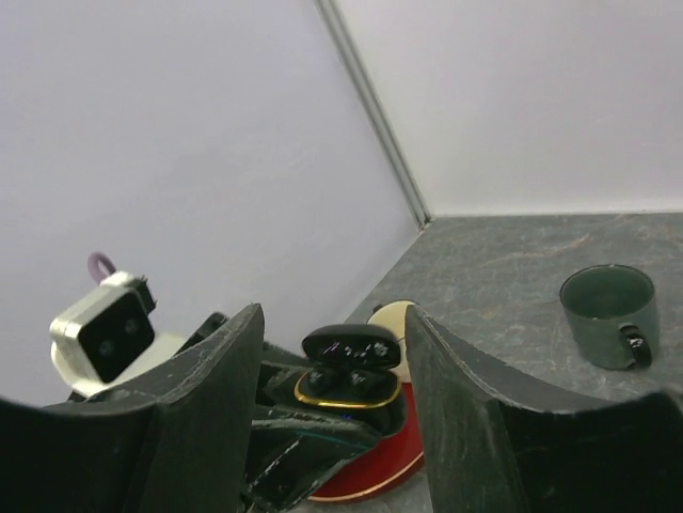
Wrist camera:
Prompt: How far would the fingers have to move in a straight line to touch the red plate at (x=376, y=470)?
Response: I'd put it at 16.8 inches.

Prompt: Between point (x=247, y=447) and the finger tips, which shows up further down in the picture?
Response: Point (x=247, y=447) is further down in the picture.

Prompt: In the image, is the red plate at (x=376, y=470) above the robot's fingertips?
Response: No.

